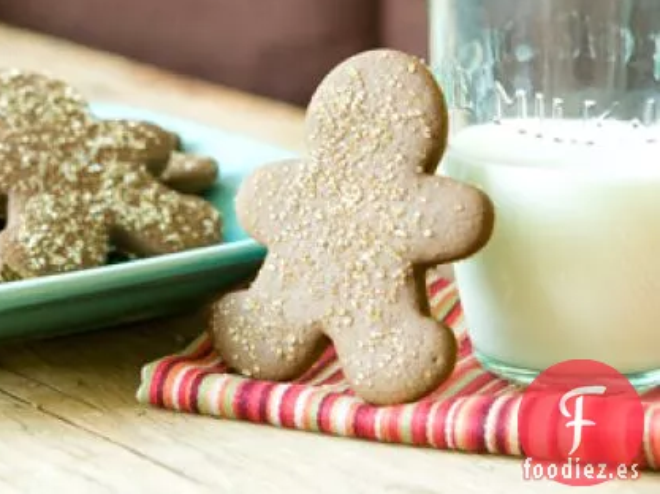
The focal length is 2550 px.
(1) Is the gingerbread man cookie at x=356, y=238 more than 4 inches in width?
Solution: no
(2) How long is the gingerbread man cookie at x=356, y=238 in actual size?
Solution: 9.6 centimetres
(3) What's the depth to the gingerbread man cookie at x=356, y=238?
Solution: 71.5 centimetres
